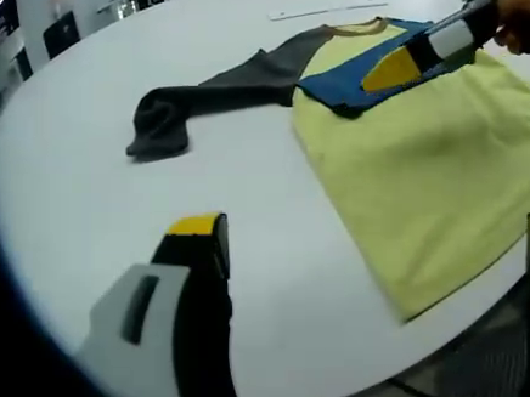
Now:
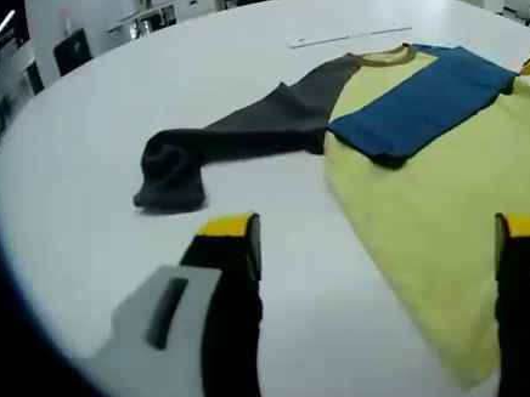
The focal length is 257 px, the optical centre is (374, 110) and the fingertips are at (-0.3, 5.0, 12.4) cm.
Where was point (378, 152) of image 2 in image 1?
[338, 103]
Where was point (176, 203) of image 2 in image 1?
[164, 149]
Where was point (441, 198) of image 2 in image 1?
[393, 144]
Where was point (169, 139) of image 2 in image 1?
[160, 96]
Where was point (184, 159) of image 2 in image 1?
[172, 113]
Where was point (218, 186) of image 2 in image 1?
[200, 135]
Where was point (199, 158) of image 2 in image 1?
[185, 112]
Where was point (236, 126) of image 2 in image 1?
[220, 84]
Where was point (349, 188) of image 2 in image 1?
[311, 134]
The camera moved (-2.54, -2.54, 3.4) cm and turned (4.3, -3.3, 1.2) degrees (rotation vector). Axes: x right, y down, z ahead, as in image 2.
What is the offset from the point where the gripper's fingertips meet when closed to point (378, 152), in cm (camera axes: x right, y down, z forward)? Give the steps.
Same point in image 1: (338, 103)
Lens distortion: small
Corrected for the turn = (338, 103) rotated by (-4.3, 3.3, -1.2) degrees = (353, 123)
Disparity in y = 123 - 152 = -29 px
Pixels from centre = 123 - 110 = 13 px
Depth = (focal length * move down - pixels from centre * move ahead) / disparity = (257 * (-2.54) - 13 * 3.4) / (-29) = (-652.78 - 44.2) / (-29) = -696.98 / (-29) = 24.0 cm
Right of the camera = (x - centre x) * depth / focal length = (378 - 374) * 24.0 / 257 = 0.4 cm
Down from the camera = (y - centre y) * depth / focal length = (152 - 110) * 24.0 / 257 = 3.9 cm
From the fingertips = (right, down, depth) - fingertips = (0.4, 3.9, 24.0) - (-0.3, 5.0, 12.4) = (0.7, -1.1, 11.6) cm
Between the fingers? no
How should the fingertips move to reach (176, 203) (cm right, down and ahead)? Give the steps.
Same point in image 1: (164, 149)
Lens distortion: too large to triangulate
Estimated depth: about 18.2 cm
Right of the camera: about -19.3 cm
Down from the camera: about 9.0 cm
From the fingertips = (right, down, depth) - fingertips = (-19.3, 9.0, 18.2) - (-0.3, 5.0, 12.4) = (-19.0, 4.0, 5.8) cm
Between the fingers? no
